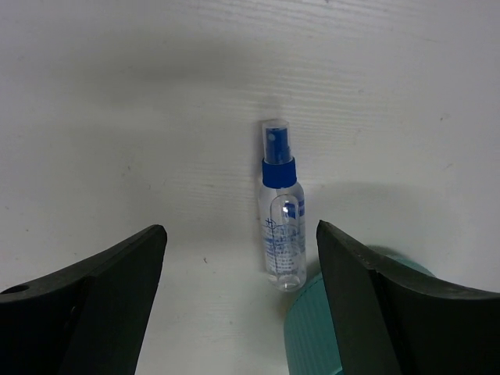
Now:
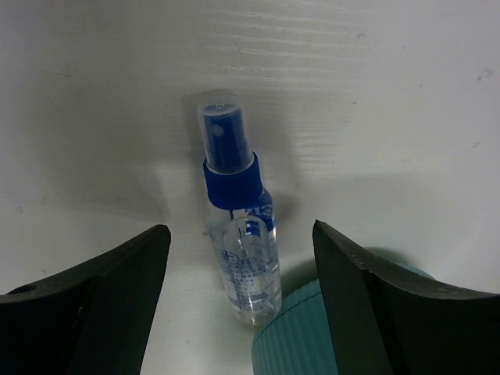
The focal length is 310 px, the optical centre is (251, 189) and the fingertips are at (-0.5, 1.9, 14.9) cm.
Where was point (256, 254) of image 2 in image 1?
[291, 233]
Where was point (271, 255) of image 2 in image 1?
[301, 235]
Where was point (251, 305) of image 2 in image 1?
[284, 276]
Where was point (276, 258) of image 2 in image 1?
[304, 240]
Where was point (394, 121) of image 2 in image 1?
[386, 145]
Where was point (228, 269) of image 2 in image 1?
[270, 241]
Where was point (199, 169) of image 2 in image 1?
[260, 165]
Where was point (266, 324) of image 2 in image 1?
[294, 301]
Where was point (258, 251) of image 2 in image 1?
[293, 231]
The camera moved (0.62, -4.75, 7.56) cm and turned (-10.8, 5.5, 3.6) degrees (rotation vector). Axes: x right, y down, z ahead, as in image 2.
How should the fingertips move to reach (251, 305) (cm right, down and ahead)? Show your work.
In image 1: (284, 276)
Lens distortion: small
Corrected for the turn = (284, 276) rotated by (10.8, -5.5, -3.6) degrees = (257, 214)
Parallax in y = 214 - 305 = -91 px
Pixels from centre = 214 - 189 = 25 px
Depth = (focal length · move down - pixels from centre · move ahead) / parallax = (310 · (-4.75) - 25 · 7.56) / (-91) = (-1472.5 - 189) / (-91) = -1661.5 / (-91) = 18.3 cm
Right of the camera = (x - centre x) · depth / focal length = (251 - 251) · 18.3 / 310 = 0.0 cm
Down from the camera = (y - centre y) · depth / focal length = (305 - 189) · 18.3 / 310 = 6.8 cm
Offset = (right, down, depth) - fingertips = (0.0, 6.8, 18.3) - (-0.5, 1.9, 14.9) = (0.5, 4.9, 3.4) cm
Between the fingers? no
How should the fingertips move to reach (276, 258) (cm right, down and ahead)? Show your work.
In image 1: (304, 240)
Lens distortion: small
Corrected for the turn = (304, 240) rotated by (10.8, -5.5, -3.6) degrees = (274, 178)
Parallax in y = 178 - 258 = -80 px
Pixels from centre = 178 - 189 = -11 px
Depth = (focal length · move down - pixels from centre · move ahead) / parallax = (310 · (-4.75) - (-11) · 7.56) / (-80) = (-1472.5 - (-83.16)) / (-80) = -1389.34 / (-80) = 17.4 cm
Right of the camera = (x - centre x) · depth / focal length = (276 - 251) · 17.4 / 310 = 1.4 cm
Down from the camera = (y - centre y) · depth / focal length = (258 - 189) · 17.4 / 310 = 3.9 cm
Offset = (right, down, depth) - fingertips = (1.4, 3.9, 17.4) - (-0.5, 1.9, 14.9) = (1.9, 2.0, 2.5) cm
Between the fingers? no
